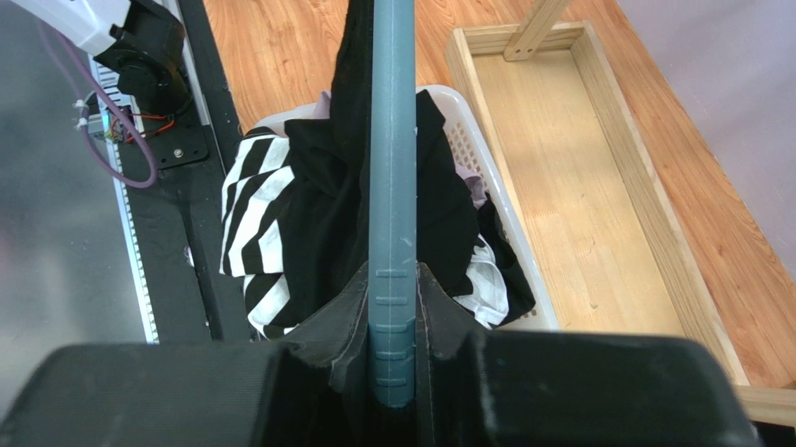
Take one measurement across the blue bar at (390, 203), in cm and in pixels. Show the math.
Real size ≈ 1.2 cm
Opposite edges: (369, 203), (416, 204)
Size in pixels = √((416 - 369)² + (204 - 203)²) = 47 px
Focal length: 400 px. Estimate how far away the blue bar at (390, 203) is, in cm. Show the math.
Distance = focal length × real size / size in pixels = 400 × 1.2 / 47 = 10.2 cm
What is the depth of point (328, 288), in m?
0.362
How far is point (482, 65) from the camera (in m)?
0.638
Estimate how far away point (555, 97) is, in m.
0.638
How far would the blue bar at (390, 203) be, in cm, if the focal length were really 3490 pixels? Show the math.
Distance = focal length × real size / size in pixels = 3490 × 1.2 / 47 = 89.1 cm
